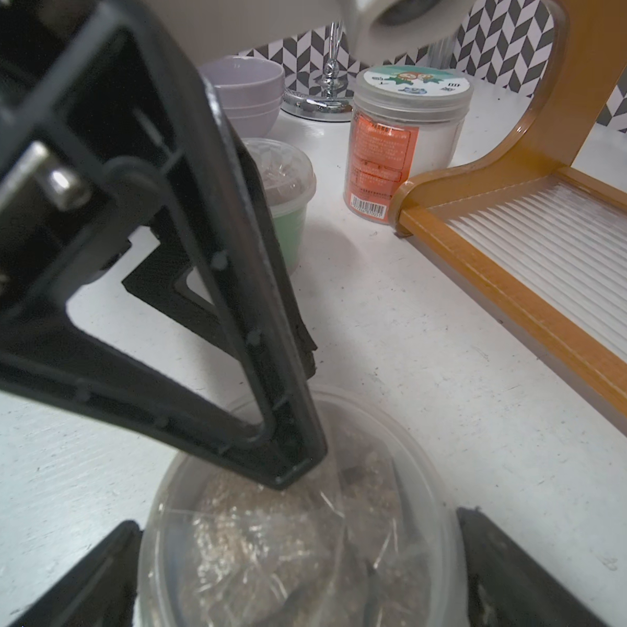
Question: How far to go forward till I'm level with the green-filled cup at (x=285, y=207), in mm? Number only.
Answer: 145

